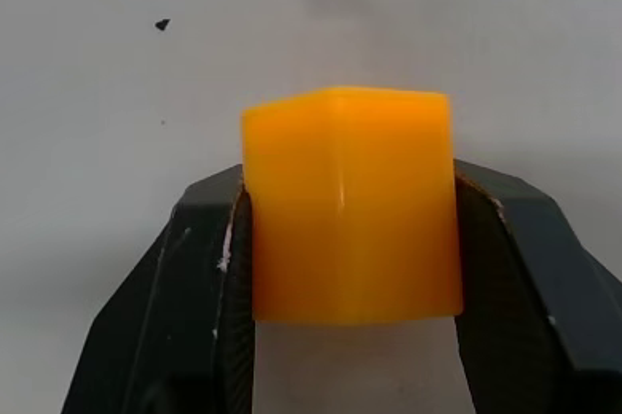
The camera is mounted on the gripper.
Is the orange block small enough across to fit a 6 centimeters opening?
yes
